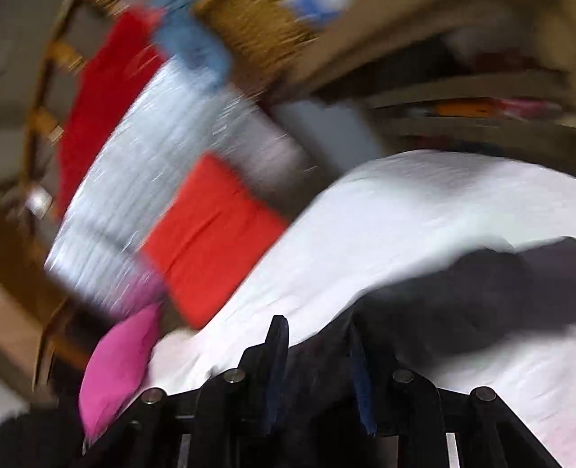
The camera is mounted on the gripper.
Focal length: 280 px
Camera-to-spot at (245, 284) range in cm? The distance from the camera to the spot at (245, 284) comes out to 68.0 cm.
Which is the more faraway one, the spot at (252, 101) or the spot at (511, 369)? Of the spot at (252, 101) and the spot at (511, 369), the one with the larger depth is the spot at (252, 101).
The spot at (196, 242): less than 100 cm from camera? yes
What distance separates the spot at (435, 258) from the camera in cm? The range from the camera to the spot at (435, 258) is 30.0 cm.
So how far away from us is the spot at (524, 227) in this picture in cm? The distance between the lens and the spot at (524, 227) is 22.2 cm.
